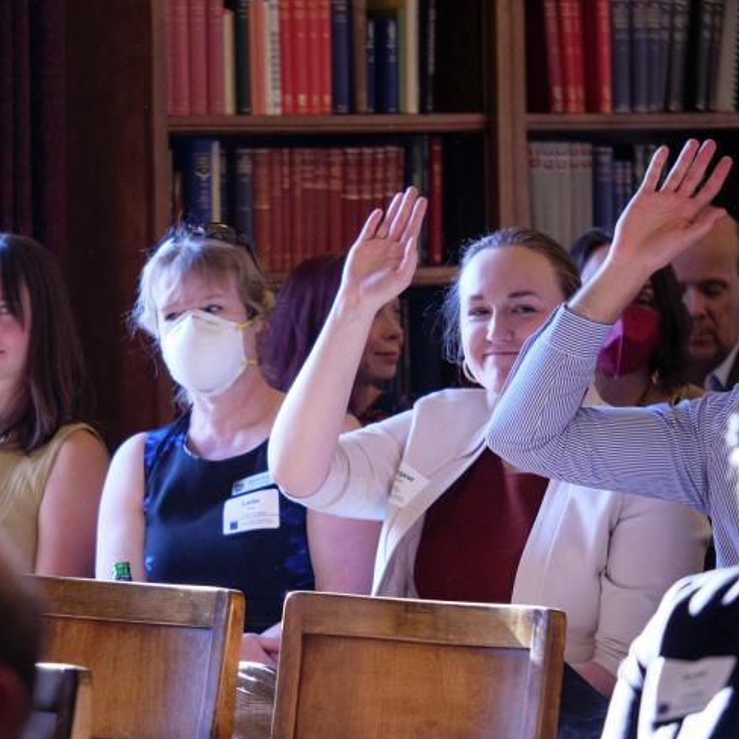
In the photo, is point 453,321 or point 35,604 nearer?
point 35,604

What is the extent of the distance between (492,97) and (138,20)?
3.30 ft

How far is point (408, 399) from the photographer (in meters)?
8.90

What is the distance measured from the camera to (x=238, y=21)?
861 cm

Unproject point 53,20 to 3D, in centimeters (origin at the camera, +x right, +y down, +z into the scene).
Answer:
(-79, -87, 853)

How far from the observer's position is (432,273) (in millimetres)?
8871

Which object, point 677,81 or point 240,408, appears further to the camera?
point 677,81

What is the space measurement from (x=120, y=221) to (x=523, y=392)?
12.1 feet

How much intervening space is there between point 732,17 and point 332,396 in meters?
3.90

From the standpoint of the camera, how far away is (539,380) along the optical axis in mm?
4846

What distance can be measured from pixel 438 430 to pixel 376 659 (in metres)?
0.82

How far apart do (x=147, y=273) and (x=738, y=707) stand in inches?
156

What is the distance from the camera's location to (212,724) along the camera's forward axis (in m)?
5.20

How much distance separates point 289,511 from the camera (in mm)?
6540

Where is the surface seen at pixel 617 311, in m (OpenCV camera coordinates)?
(0.35, -0.08, 4.83)

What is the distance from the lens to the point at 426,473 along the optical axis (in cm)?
583

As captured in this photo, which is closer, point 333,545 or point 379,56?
point 333,545

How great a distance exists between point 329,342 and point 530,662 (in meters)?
0.97

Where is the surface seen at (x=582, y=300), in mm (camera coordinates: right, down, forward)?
(300, -97, 4843)

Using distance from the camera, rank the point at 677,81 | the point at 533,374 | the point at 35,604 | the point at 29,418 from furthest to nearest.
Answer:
the point at 677,81
the point at 29,418
the point at 533,374
the point at 35,604

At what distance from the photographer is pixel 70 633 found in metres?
5.48

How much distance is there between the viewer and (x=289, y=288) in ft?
25.4

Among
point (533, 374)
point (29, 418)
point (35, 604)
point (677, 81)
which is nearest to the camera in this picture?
point (35, 604)
